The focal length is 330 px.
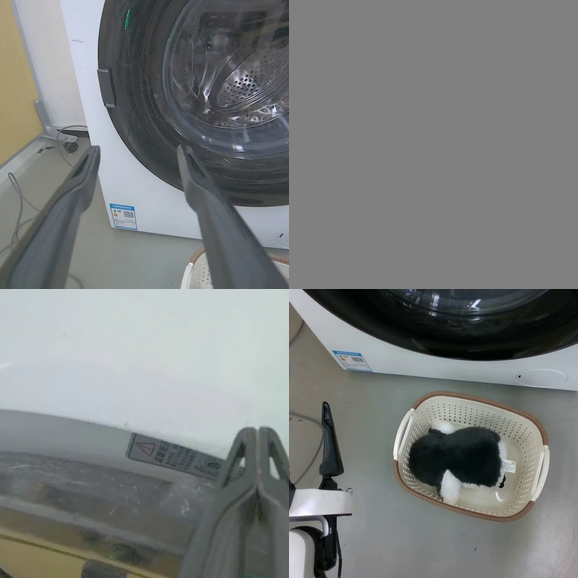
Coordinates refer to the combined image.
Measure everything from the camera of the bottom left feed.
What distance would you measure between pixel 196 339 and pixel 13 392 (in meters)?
0.084

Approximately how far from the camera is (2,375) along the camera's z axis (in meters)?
0.146

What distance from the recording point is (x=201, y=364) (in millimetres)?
102

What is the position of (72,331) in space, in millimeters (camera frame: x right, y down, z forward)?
(-22, -32, 114)

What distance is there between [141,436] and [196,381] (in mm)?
39

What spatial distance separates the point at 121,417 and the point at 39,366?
33 millimetres

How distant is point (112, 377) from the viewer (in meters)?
0.122

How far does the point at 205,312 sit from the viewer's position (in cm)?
8.9

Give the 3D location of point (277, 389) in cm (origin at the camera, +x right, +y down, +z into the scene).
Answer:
(4.0, -1.4, 9.6)

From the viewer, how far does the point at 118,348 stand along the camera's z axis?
0.111 meters

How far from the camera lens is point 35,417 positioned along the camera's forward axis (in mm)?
154

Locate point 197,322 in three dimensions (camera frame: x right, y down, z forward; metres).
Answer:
(0.014, -0.032, 0.092)

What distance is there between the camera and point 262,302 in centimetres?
7.9

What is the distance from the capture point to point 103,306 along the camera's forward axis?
0.102 metres

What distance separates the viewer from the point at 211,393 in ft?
0.358

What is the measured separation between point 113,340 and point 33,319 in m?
0.027
